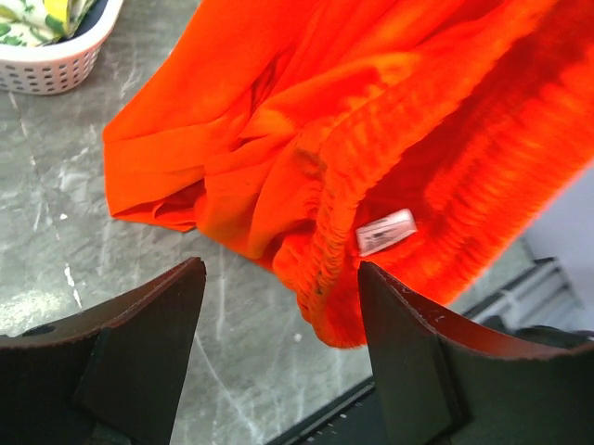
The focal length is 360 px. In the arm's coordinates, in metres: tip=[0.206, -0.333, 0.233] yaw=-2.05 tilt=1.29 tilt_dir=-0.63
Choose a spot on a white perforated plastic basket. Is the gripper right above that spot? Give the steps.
White perforated plastic basket: at (48, 69)
Spot straight below the gripper: (180, 319)
Offset right in the picture ~ -0.138 m
Offset up in the picture ~ 0.181 m
Picture right, in the arm's axes = (cos(yaw), sin(yaw)) = (cos(-2.05), sin(-2.05)) = (-0.461, -0.887)
Picture up, in the arm's axes = (-sin(yaw), cos(yaw)) = (0.887, -0.461)
Move = offset right * picture right + offset up * picture up = -0.138 * (-0.461, -0.887) + 0.181 * (0.887, -0.461) = (0.224, 0.039) m
New position = tip + move = (0.206, -0.333) + (0.224, 0.039) = (0.430, -0.294) m
Length of the move = sqrt(0.224**2 + 0.039**2) = 0.227 m
Lined up (within 0.02 m)? 0.227 >= 0.02, so no
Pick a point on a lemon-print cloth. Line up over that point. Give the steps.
Lemon-print cloth: at (30, 22)
Spot straight below the gripper: (180, 319)
Offset right in the picture ~ -0.165 m
Offset up in the picture ~ 0.234 m
Picture right, in the arm's axes = (cos(yaw), sin(yaw)) = (cos(-2.05), sin(-2.05)) = (-0.461, -0.887)
Picture up, in the arm's axes = (-sin(yaw), cos(yaw)) = (0.887, -0.461)
Move = offset right * picture right + offset up * picture up = -0.165 * (-0.461, -0.887) + 0.234 * (0.887, -0.461) = (0.284, 0.038) m
New position = tip + move = (0.206, -0.333) + (0.284, 0.038) = (0.490, -0.295) m
Length of the move = sqrt(0.284**2 + 0.038**2) = 0.287 m
Already lined up (within 0.02 m)? 0.287 >= 0.02, so no
